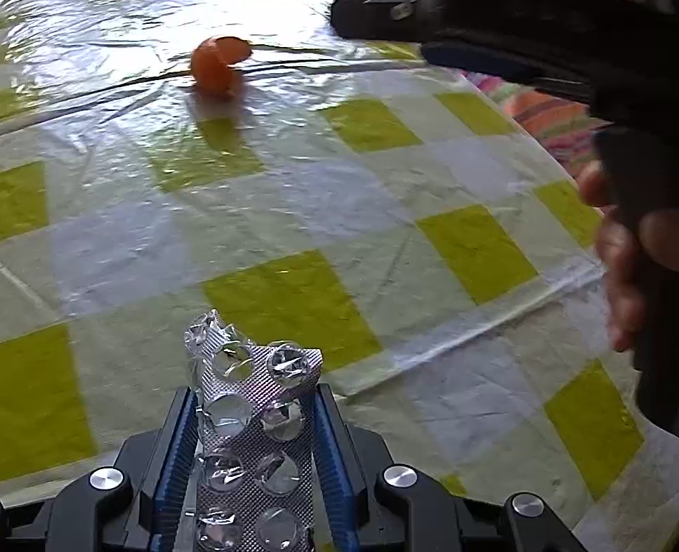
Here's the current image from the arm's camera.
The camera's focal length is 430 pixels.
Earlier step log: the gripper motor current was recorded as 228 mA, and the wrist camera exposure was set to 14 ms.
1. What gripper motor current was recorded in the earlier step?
The recorded gripper motor current was 228 mA.
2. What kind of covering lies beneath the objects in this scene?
A checked, glossy plastic tablecloth.
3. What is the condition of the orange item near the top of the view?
Curled and partly open.
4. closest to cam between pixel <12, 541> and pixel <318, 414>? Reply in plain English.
For pixel <12, 541> versus pixel <318, 414>, closer to the camera is pixel <12, 541>.
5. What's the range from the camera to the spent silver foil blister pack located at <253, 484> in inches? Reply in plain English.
From the viewpoint of this photo, the spent silver foil blister pack located at <253, 484> is 3.7 inches away.
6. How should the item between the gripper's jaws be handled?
Hold it with gentle, steady pressure, so that its thin material is not crushed further.
